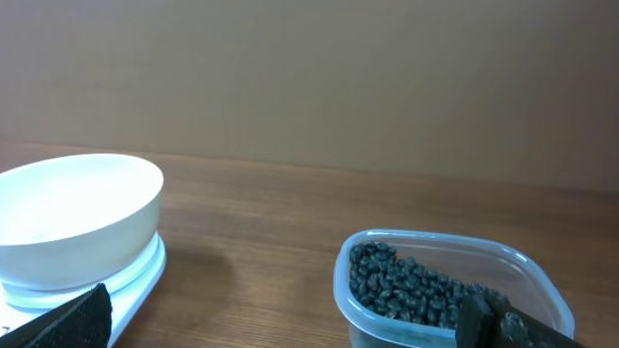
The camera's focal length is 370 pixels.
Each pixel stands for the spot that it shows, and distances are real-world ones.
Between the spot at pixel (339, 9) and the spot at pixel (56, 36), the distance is 479 millimetres.
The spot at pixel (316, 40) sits 558 millimetres from the camera.
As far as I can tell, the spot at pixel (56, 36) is 602 millimetres from the camera.
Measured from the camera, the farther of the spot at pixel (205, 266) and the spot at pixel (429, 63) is the spot at pixel (429, 63).
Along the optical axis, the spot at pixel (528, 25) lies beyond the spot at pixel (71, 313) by 442 millimetres.
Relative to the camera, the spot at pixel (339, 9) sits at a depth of 536 millimetres.
